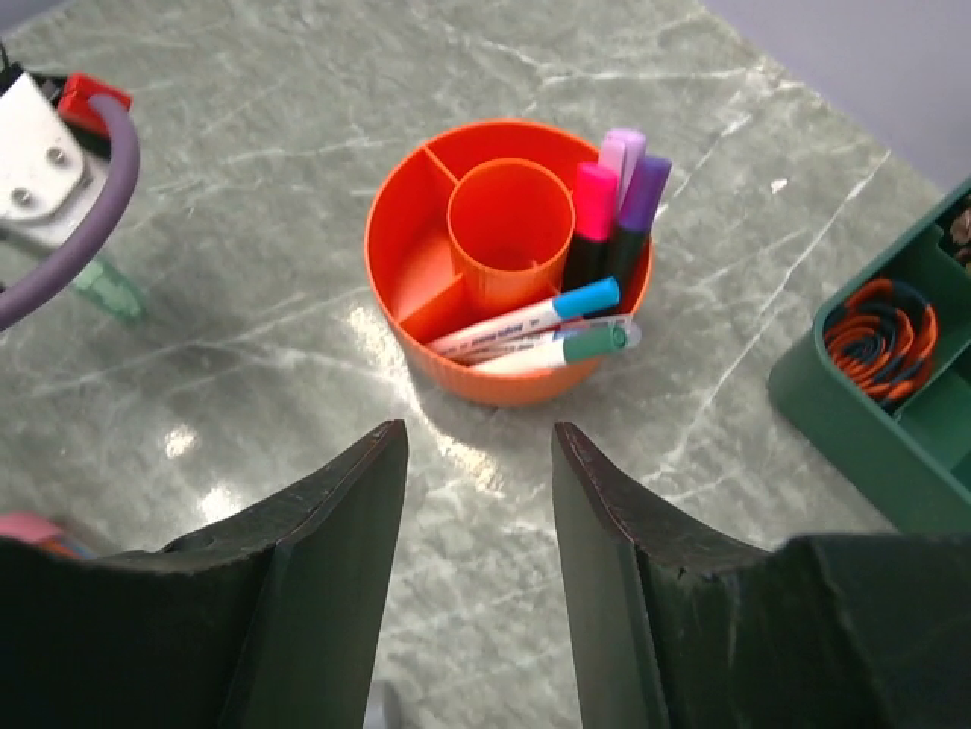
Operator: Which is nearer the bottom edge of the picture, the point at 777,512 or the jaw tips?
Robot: the point at 777,512
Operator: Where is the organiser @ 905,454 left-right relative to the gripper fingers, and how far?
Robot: right by 205 millimeters
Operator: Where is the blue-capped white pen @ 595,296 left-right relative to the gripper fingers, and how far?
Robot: right by 50 millimeters
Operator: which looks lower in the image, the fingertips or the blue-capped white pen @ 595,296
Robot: the fingertips
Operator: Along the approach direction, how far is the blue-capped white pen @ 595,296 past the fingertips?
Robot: 122 millimeters
